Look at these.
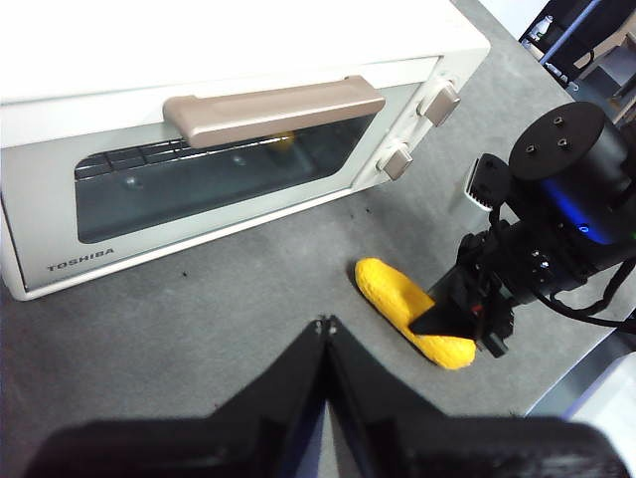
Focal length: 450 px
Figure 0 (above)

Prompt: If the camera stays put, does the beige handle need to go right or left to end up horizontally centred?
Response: right

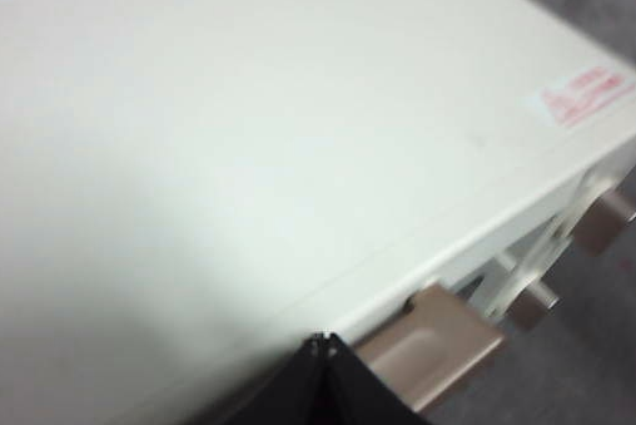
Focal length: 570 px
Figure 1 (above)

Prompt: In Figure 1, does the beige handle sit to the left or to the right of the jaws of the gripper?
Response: right

